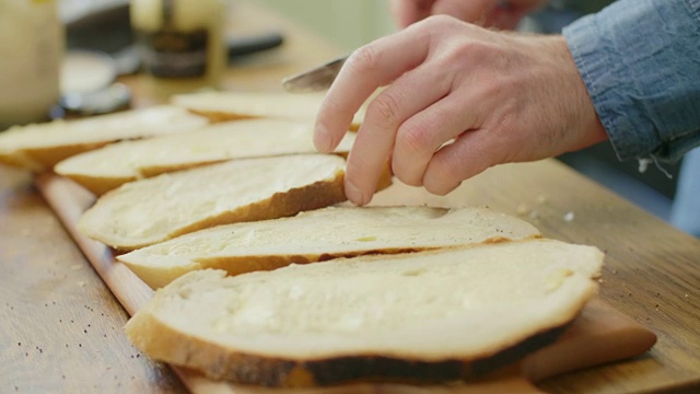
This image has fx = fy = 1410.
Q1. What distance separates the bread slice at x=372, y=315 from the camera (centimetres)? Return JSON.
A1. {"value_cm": 60.7}

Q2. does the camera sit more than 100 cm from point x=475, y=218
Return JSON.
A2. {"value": false}

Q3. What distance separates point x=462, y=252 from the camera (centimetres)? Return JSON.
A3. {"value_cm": 65.8}

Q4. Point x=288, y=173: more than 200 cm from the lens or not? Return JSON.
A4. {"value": false}

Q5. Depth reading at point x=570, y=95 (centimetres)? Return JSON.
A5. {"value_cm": 71.8}

